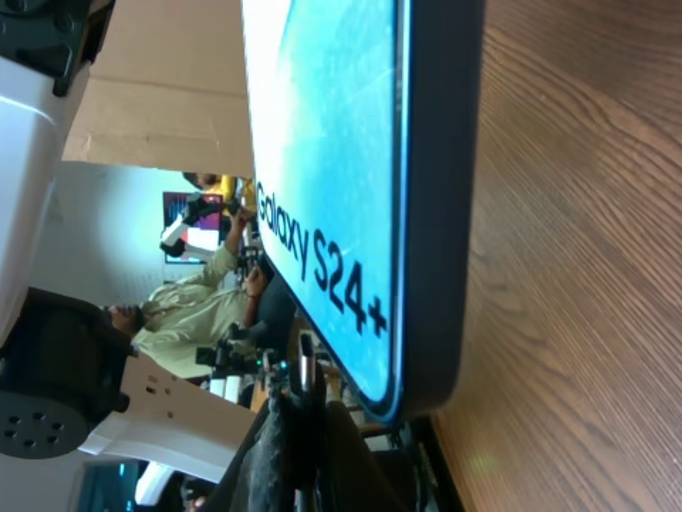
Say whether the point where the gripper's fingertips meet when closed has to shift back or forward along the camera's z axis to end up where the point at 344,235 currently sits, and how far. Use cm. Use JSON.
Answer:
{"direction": "back", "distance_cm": 4.1}

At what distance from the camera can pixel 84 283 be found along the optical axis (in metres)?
3.815

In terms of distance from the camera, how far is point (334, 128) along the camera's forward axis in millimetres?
53

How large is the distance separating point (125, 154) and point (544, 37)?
2.302 feet

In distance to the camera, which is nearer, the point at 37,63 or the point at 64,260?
the point at 37,63

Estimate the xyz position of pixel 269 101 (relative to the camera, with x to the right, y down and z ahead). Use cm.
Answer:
(-1.4, -2.9, 8.6)

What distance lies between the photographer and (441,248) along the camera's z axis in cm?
4.1

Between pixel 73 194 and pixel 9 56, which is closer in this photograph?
pixel 9 56

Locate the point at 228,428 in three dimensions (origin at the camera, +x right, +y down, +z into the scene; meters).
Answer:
(-0.090, 0.137, 0.362)

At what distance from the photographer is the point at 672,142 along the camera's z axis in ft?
0.854

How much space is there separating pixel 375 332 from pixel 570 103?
34.6 centimetres

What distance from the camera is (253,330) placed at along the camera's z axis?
206.4 centimetres

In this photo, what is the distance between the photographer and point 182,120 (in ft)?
2.573

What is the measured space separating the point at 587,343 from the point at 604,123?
144 mm

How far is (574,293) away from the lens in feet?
1.066

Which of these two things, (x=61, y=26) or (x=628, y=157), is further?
(x=628, y=157)

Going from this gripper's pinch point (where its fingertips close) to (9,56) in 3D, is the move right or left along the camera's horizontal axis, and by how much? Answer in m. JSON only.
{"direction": "left", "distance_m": 0.124}

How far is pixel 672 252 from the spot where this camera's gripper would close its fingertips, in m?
0.250

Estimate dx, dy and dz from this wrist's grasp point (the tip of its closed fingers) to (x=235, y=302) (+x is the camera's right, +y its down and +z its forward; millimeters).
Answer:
(-502, 186, 2092)

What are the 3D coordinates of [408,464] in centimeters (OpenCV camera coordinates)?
(6.8, 21.3, 47.5)

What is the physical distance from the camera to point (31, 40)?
167 mm

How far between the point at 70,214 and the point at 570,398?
162.77 inches

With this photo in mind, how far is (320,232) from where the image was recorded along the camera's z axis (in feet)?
0.207

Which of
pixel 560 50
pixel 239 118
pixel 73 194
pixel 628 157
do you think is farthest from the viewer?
pixel 73 194

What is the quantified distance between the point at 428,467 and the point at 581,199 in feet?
0.997

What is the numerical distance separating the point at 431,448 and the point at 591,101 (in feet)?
1.198

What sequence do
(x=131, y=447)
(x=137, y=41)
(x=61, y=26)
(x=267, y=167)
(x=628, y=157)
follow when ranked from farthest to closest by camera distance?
(x=137, y=41)
(x=131, y=447)
(x=628, y=157)
(x=61, y=26)
(x=267, y=167)
